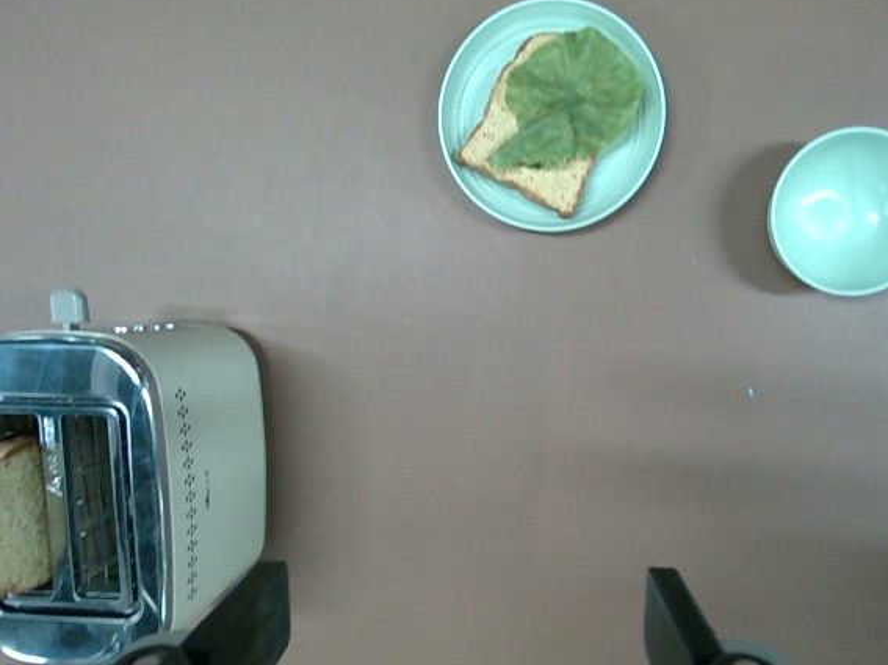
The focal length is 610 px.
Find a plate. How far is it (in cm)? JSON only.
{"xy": [624, 165], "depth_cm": 54.4}
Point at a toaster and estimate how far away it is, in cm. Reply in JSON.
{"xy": [144, 415], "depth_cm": 42.4}
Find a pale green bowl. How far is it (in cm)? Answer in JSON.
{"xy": [854, 207], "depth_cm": 53.3}
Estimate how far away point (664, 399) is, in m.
0.58
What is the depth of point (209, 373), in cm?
49.8
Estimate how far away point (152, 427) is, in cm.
42.5
